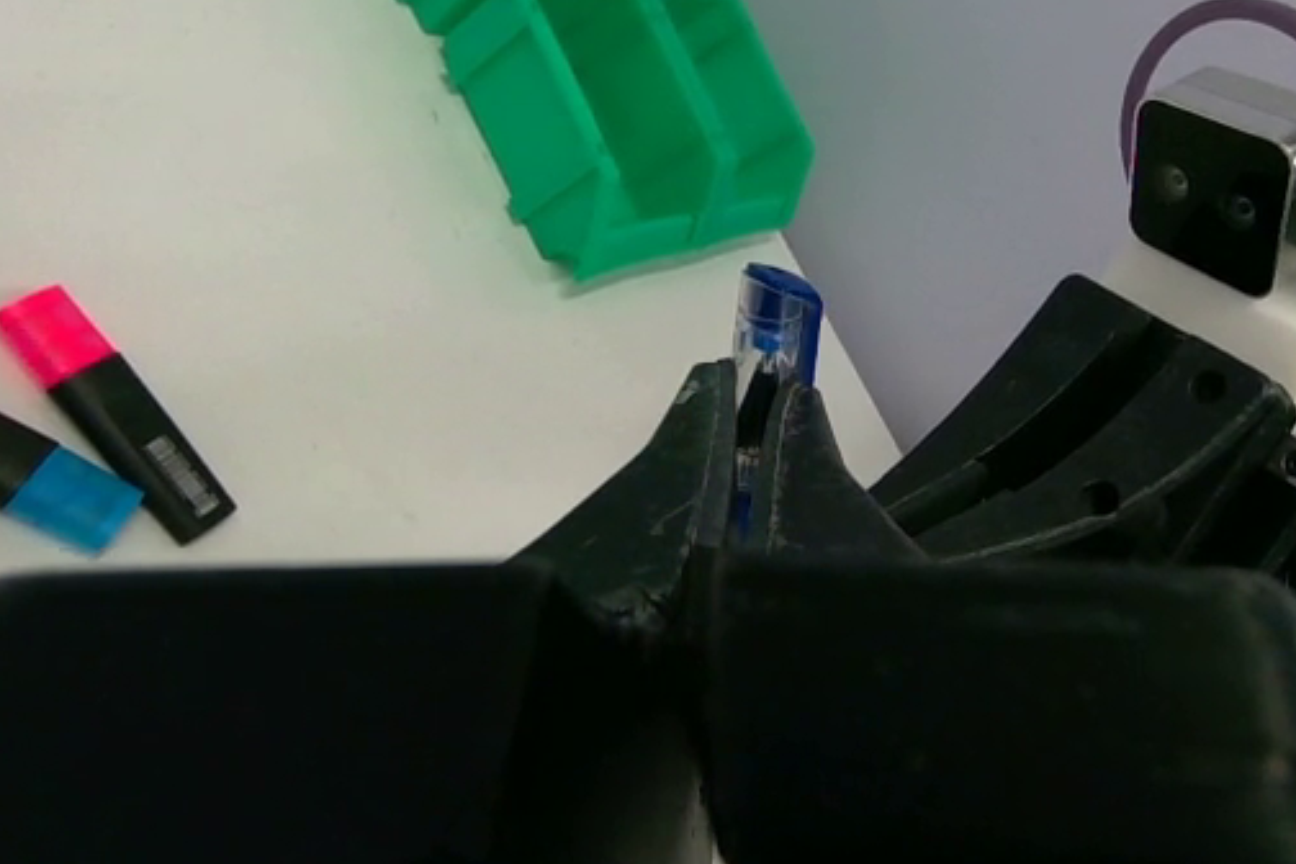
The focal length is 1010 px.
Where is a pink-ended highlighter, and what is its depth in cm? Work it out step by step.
Position in the image: (83, 371)
Endpoints: (20, 301), (214, 524)
Apparent size = √((214 − 20)² + (524 − 301)²) = 296 px
Actual size ≈ 10.2 cm
Depth = focal length × actual size ÷ apparent size = 1010 × 10.2 ÷ 296 = 34.8 cm
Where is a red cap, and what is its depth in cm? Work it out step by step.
Position in the image: (47, 330)
Endpoints: (22, 300), (80, 369)
Apparent size = √((80 − 22)² + (369 − 300)²) = 90 px
Actual size ≈ 3.1 cm
Depth = focal length × actual size ÷ apparent size = 1010 × 3.1 ÷ 90 = 34.8 cm
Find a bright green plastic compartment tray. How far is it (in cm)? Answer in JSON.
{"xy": [631, 106], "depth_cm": 66.0}
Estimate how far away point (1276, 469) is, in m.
0.21
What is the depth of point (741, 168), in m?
0.77
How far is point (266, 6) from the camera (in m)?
0.52
